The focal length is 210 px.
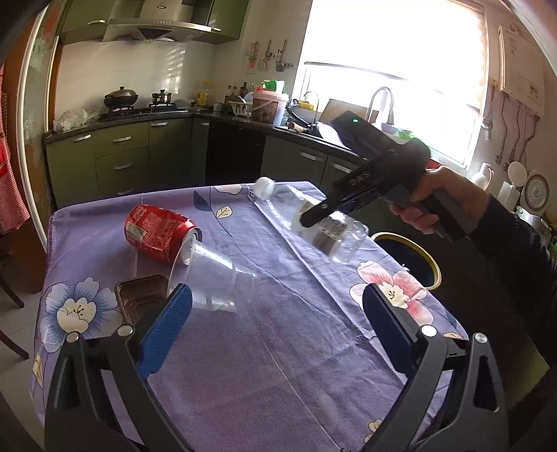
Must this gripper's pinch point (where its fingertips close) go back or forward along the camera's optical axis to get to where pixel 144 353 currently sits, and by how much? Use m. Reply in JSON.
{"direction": "back", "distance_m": 0.071}

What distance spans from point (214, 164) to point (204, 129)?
0.314 metres

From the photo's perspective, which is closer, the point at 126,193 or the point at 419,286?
the point at 419,286

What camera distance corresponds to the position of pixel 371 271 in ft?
1.122

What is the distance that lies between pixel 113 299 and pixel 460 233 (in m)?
0.425

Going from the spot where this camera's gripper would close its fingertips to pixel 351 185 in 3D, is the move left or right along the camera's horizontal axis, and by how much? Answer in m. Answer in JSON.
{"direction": "right", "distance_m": 0.074}

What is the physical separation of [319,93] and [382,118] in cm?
58.1

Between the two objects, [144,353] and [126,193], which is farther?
[126,193]

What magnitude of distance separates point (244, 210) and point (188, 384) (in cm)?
34.0

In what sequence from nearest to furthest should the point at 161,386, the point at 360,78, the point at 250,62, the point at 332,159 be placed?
the point at 161,386, the point at 332,159, the point at 360,78, the point at 250,62

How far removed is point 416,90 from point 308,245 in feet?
4.678

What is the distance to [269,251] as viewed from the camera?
13.44 inches

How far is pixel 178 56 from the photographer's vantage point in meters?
1.472

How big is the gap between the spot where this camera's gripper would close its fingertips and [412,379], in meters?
0.097

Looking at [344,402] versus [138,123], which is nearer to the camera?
[344,402]

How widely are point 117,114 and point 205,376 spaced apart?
1.946 metres

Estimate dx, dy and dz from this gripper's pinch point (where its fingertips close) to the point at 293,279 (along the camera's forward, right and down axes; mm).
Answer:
(168, 24, 39)

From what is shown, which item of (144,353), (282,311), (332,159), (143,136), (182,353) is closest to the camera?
(144,353)

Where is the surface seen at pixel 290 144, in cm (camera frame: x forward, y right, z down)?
(104.6, 7.0, -43.1)

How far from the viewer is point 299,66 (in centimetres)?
137.8

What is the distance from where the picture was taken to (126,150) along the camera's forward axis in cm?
125.9

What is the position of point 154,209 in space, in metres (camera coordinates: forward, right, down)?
(0.277, -0.179, -0.027)

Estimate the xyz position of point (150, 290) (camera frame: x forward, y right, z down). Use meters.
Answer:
(0.219, -0.153, 0.076)

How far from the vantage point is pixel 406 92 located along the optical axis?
103.2 centimetres

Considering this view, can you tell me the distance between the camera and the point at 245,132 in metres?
1.220

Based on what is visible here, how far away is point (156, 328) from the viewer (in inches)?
2.84

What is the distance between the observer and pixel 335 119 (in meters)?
0.231
